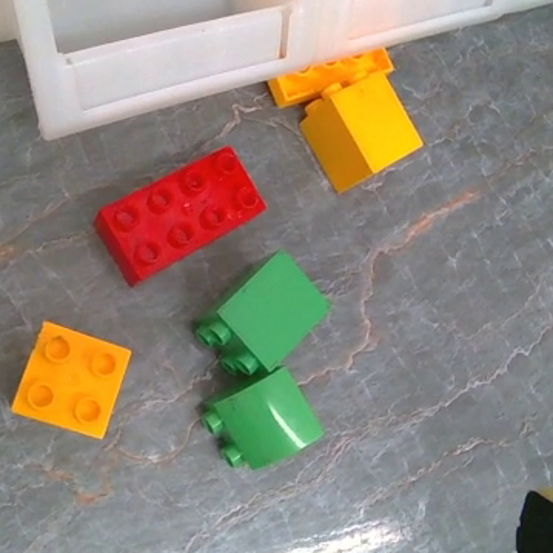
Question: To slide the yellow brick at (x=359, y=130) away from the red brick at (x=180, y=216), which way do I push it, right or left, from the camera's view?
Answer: right

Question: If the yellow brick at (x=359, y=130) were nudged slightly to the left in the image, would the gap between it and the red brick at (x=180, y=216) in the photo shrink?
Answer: yes

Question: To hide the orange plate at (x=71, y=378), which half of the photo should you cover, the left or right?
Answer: left

